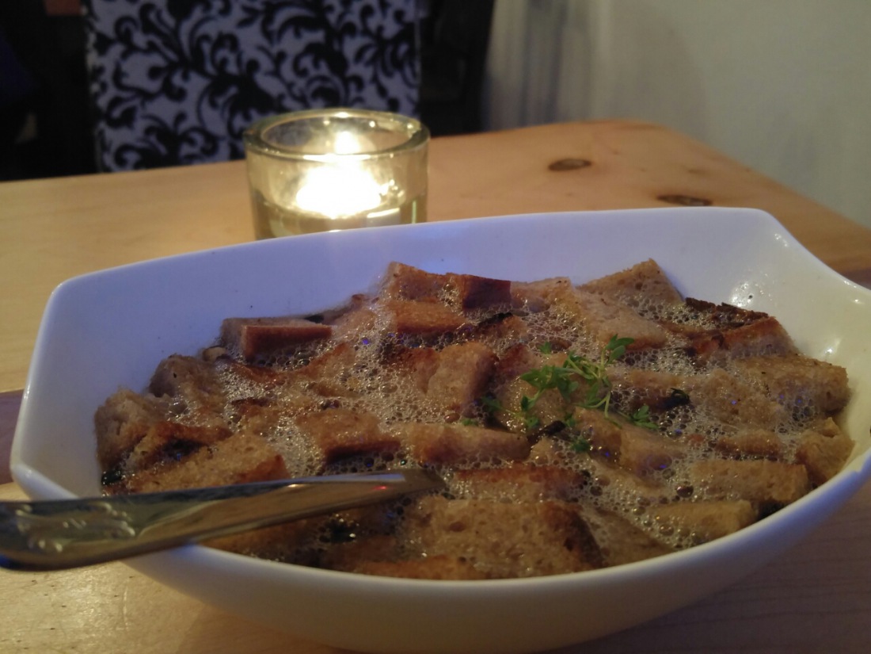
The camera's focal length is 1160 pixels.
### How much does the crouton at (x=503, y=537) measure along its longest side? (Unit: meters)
About 0.042 meters.

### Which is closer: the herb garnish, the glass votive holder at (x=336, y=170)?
Should be the herb garnish.

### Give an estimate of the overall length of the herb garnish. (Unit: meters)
About 0.040 meters.

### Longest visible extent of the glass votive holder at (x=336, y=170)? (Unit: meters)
My estimate is 0.057 meters.

